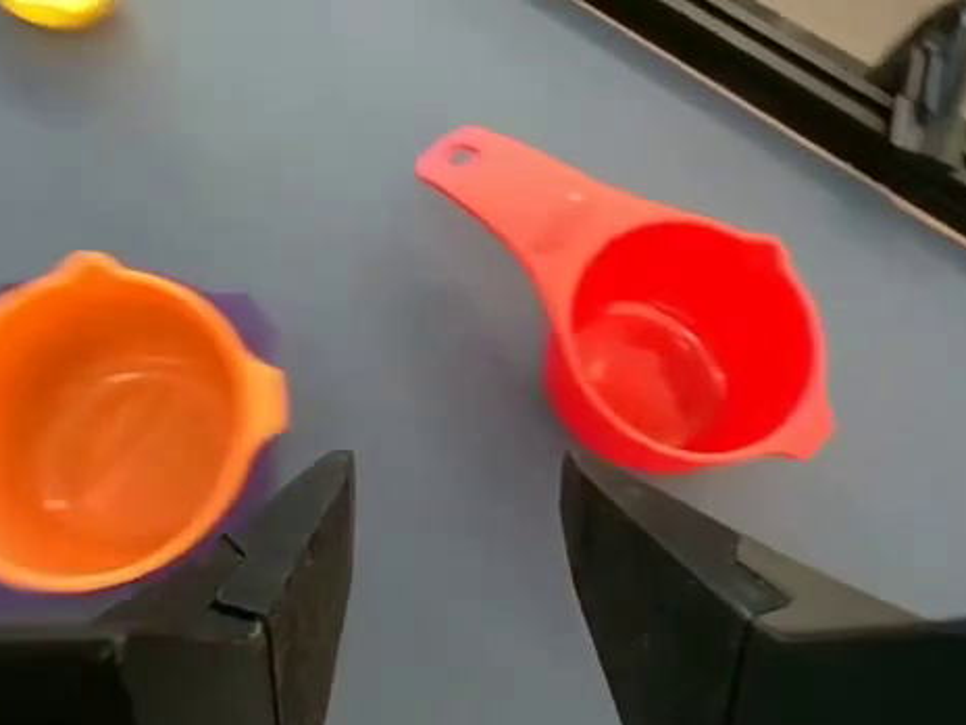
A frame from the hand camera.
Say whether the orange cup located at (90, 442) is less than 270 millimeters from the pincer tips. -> yes
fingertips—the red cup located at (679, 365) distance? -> 149 millimeters
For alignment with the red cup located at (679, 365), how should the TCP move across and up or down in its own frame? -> 82 millimeters right, 22 millimeters down
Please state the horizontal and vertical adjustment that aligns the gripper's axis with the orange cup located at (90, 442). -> 103 millimeters left, 32 millimeters down
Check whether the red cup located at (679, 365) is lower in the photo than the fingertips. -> no
